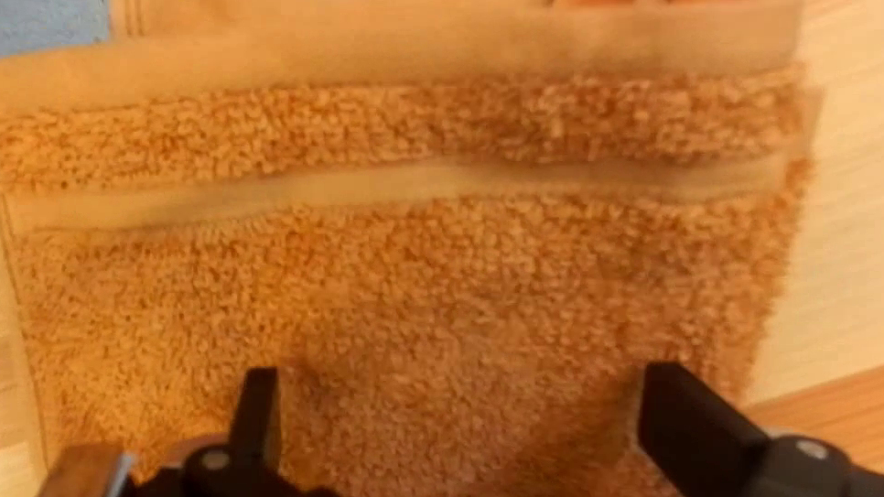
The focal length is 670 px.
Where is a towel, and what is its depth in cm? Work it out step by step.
Location: (409, 297)
Edges: (8, 267), (789, 267)
Size in the image = 789 - 8 = 781 px
True size ≈ 17.9 cm
Distance = focal length · true size / size in the image = 670 · 17.9 / 781 = 15.4 cm
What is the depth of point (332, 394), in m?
0.166
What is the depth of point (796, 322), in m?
0.169
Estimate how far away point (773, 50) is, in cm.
13.4
